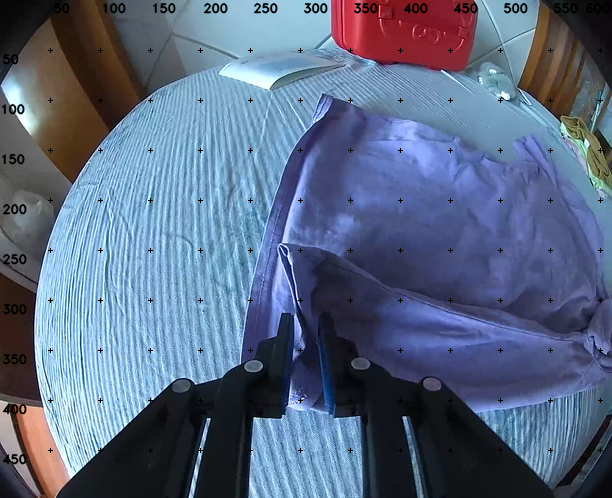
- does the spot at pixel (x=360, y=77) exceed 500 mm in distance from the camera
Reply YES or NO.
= NO
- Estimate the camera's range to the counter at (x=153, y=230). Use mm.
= 199
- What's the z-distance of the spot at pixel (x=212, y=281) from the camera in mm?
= 172
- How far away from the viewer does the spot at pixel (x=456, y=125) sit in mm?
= 237
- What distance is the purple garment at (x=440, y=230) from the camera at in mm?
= 170
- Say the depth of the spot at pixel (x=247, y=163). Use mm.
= 220
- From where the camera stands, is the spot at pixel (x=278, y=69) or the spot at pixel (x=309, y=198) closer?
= spot at pixel (x=309, y=198)
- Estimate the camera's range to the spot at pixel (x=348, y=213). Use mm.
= 183
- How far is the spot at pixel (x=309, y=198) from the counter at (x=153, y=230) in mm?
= 155
